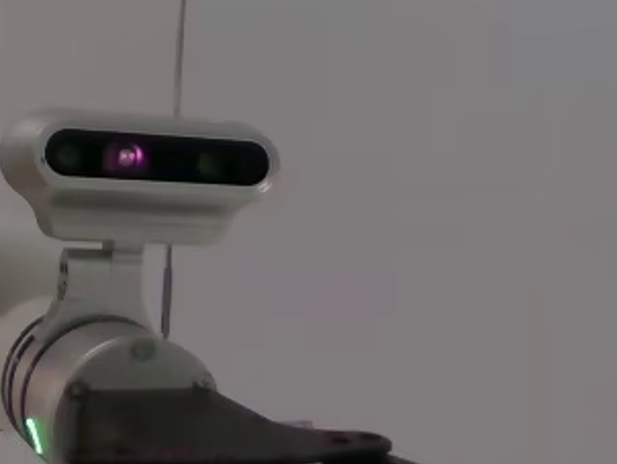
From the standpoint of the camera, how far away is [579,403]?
844mm

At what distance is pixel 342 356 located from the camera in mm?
799

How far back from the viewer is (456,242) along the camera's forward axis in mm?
814

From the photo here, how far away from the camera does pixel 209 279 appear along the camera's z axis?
77.4 cm

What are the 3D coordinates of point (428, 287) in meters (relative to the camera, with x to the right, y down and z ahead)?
(0.078, 0.036, 0.811)

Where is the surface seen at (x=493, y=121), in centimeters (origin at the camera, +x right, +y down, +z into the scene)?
(12.1, -7.3, 81.4)

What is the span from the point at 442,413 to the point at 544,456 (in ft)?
0.260

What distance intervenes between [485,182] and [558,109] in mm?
71

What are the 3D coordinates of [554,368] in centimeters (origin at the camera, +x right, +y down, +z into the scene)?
(16.5, 9.1, 83.8)

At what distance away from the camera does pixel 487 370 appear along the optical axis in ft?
2.708

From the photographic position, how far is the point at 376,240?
800 millimetres

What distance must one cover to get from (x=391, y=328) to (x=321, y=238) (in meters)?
0.076

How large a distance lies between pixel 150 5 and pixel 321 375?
0.845ft

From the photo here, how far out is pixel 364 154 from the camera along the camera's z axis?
0.793 meters

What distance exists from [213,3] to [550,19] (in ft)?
0.741

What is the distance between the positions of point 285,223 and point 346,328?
0.259 ft

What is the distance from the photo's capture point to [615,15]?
83.0 centimetres

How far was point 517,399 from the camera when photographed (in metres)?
0.832
